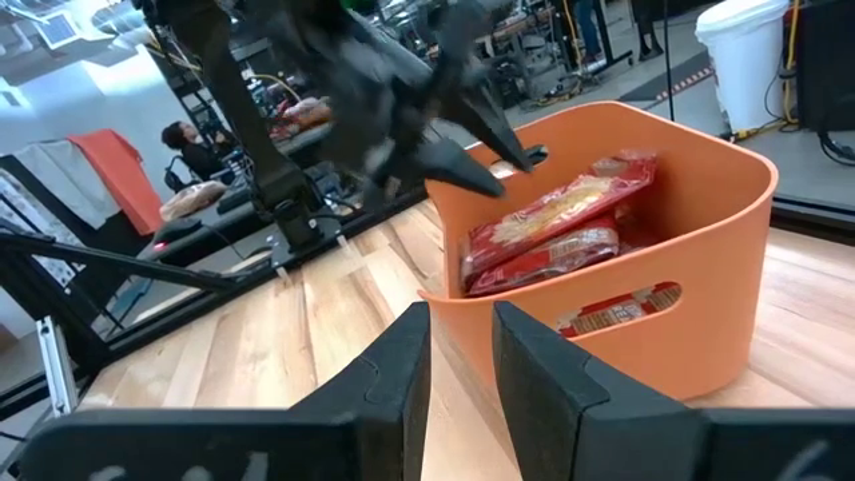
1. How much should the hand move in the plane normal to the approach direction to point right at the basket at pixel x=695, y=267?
You'd move 4.4 in to the right and 1.0 in down.
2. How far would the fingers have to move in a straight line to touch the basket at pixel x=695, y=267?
The basket at pixel x=695, y=267 is 5.6 in away.
